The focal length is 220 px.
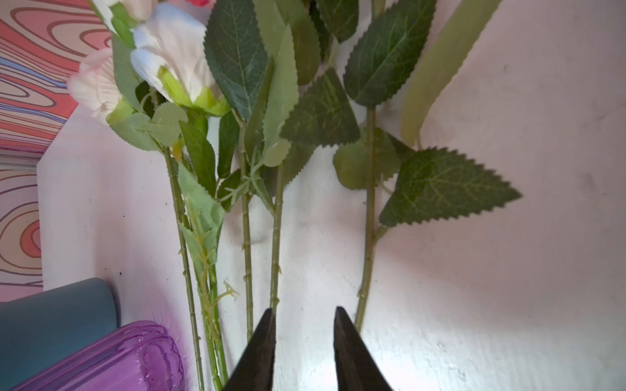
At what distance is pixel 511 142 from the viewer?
92 millimetres

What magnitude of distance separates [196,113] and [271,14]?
8.0 centimetres

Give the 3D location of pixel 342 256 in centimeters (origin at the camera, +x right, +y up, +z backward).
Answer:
(2.5, -3.4, -13.0)

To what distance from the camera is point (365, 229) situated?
4.85 inches

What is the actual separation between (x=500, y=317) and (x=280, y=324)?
0.121 metres

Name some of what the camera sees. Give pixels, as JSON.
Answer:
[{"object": "loose stems", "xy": [275, 237]}]

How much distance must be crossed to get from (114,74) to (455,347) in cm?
31.0

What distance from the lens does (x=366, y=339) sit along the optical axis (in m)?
0.122

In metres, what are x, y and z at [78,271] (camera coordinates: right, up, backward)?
(-0.383, -0.123, -0.376)

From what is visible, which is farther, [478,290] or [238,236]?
[238,236]

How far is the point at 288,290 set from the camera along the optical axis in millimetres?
150

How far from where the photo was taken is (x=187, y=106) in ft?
0.465

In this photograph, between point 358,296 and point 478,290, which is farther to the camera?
point 358,296

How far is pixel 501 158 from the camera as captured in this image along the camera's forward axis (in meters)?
0.093

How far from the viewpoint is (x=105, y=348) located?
0.642ft

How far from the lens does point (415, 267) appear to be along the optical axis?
0.110 meters

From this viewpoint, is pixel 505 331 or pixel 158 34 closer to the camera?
pixel 505 331

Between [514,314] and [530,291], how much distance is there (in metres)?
0.011
